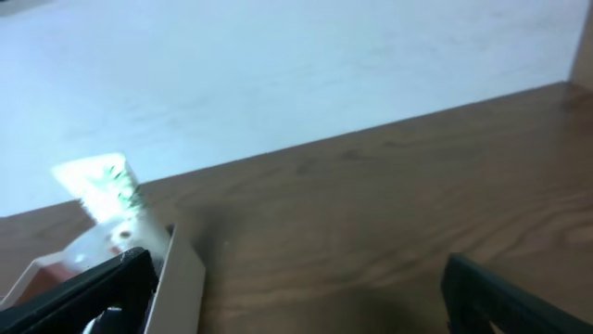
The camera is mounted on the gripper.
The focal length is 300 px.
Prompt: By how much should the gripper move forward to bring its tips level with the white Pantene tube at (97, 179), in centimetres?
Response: 17.0

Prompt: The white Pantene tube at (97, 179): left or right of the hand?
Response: left

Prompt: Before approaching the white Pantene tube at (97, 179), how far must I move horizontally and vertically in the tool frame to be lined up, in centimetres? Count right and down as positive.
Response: (-18.0, 5.4)

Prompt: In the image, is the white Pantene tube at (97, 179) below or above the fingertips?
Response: above

